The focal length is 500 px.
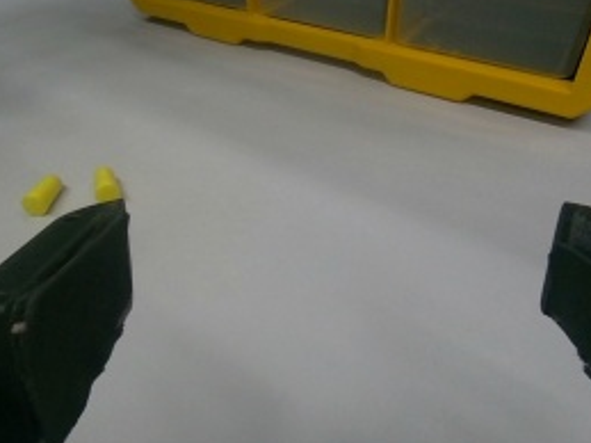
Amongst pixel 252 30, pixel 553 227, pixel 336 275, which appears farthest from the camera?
pixel 252 30

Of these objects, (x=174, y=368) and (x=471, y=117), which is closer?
(x=174, y=368)

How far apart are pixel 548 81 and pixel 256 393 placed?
0.819 ft

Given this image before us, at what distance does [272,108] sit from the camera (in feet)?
1.075

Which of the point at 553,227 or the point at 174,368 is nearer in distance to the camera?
the point at 174,368

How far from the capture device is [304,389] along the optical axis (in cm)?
17.6

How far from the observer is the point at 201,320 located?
7.84 inches

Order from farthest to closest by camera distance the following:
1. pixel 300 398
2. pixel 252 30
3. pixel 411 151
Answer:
pixel 252 30 → pixel 411 151 → pixel 300 398

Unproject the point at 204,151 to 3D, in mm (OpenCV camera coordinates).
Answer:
(-54, -41, 290)

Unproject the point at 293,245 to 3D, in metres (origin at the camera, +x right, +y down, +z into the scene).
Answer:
(-0.001, 0.011, 0.231)

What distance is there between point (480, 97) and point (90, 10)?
0.390 m

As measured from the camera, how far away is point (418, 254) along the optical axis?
224 mm

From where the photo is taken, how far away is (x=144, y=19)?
1.526 ft

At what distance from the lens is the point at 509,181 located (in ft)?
0.863

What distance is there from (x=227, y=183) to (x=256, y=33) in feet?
0.592

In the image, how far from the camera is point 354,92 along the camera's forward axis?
0.342 m

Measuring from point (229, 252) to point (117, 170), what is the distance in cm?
9.7

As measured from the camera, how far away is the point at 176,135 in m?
0.305

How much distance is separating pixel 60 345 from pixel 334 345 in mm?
133

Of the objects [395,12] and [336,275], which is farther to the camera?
[395,12]

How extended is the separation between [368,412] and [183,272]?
98 millimetres

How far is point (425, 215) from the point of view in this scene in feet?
0.803

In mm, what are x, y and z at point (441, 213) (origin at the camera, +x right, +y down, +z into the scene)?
(72, -4, 245)
